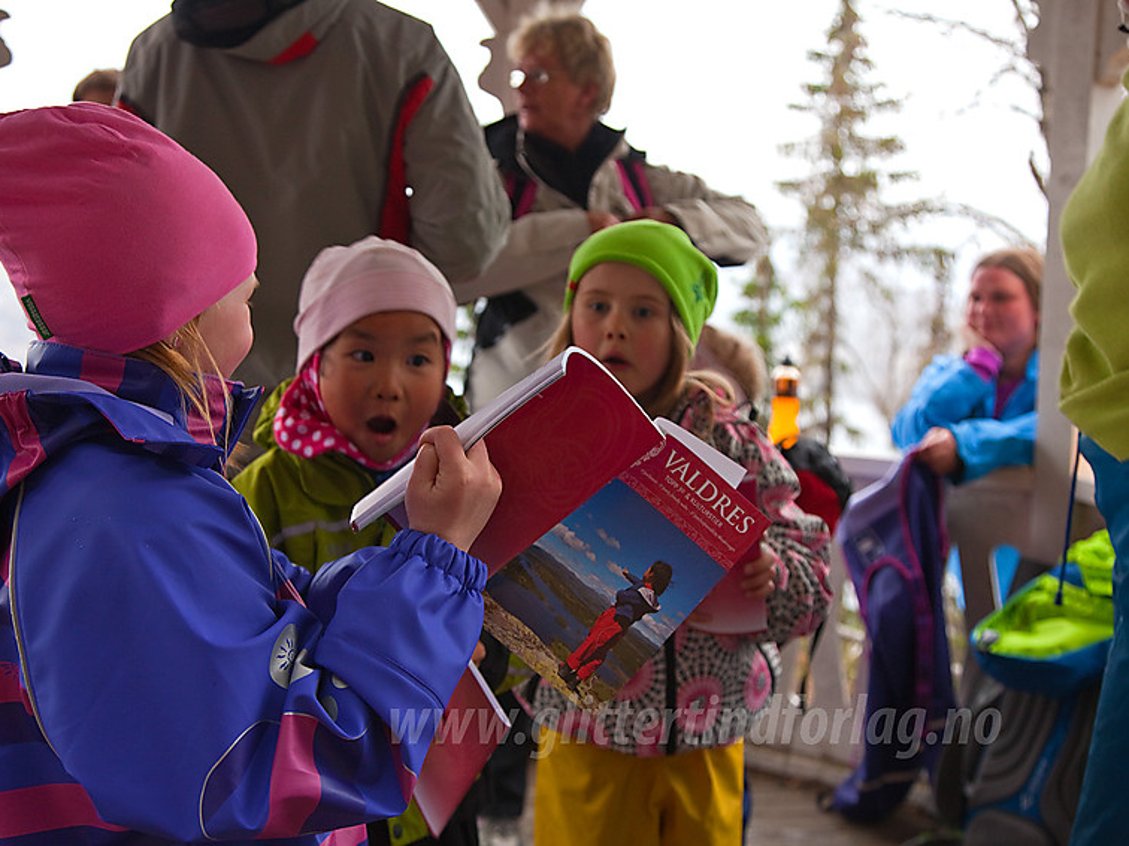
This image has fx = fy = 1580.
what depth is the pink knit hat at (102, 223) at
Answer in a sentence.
The camera sees the pink knit hat at (102, 223) at a depth of 1.10 metres.

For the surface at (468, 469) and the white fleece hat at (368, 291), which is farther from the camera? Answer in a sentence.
Between the surface at (468, 469) and the white fleece hat at (368, 291), the more distant from the lens is the white fleece hat at (368, 291).

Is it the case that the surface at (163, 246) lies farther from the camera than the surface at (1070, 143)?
No

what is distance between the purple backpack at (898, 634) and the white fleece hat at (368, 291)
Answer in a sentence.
The Euclidean distance from the purple backpack at (898, 634) to the white fleece hat at (368, 291) measures 1.17 metres.

